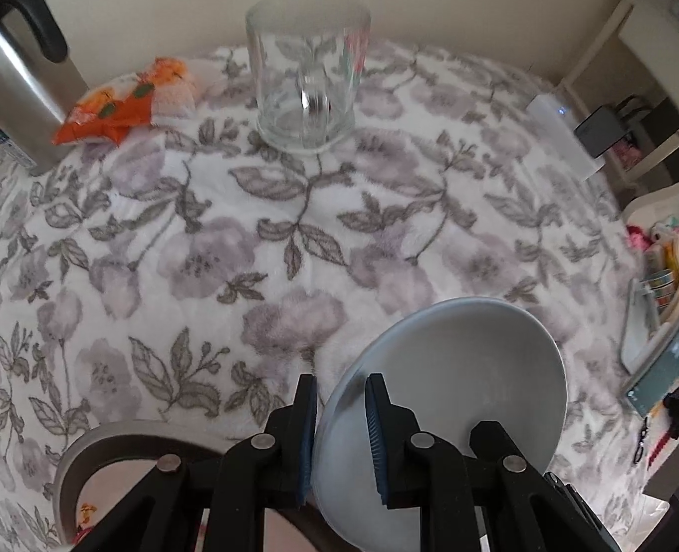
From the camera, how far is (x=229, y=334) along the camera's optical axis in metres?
0.19

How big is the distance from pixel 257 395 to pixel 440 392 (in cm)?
11.6

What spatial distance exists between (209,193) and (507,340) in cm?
22.0

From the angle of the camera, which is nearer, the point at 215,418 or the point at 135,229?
the point at 215,418

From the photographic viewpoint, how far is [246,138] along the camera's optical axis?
0.23 m

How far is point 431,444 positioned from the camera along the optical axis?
6.8 cm

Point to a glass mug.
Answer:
[308, 69]

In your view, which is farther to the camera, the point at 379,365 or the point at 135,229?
the point at 135,229

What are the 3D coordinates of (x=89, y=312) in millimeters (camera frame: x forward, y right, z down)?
(184, -200, 24)

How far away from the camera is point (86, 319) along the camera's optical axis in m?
0.18

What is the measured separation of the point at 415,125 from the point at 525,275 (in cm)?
16.4

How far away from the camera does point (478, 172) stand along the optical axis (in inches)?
9.60

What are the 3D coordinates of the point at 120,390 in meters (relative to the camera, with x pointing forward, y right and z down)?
(0.171, -0.162, 0.079)

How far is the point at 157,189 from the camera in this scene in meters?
0.21

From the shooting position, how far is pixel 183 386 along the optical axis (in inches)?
7.00

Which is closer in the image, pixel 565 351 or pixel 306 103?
pixel 306 103

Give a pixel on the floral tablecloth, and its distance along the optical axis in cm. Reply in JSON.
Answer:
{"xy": [189, 241], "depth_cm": 20.6}

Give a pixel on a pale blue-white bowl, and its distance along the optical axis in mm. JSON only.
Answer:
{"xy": [444, 401], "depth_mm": 128}

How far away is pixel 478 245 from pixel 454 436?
14.7cm

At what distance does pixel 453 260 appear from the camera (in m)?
0.22
